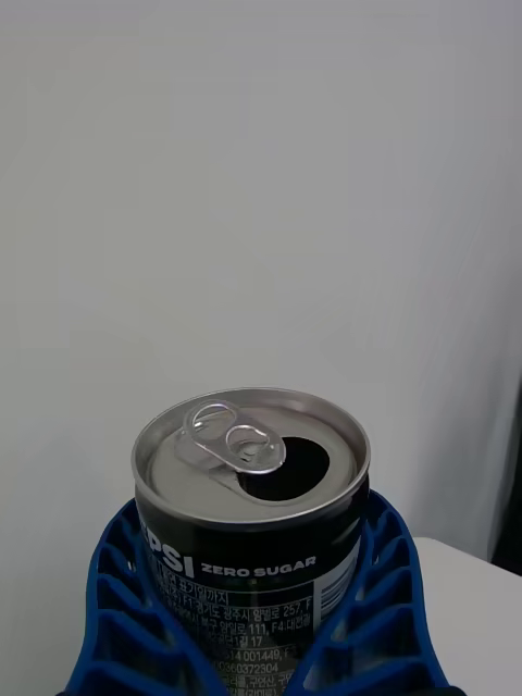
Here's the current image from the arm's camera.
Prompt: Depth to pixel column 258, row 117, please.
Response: 264 mm.

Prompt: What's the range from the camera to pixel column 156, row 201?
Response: 220 mm.

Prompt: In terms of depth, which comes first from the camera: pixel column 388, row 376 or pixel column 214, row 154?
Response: Pixel column 214, row 154.

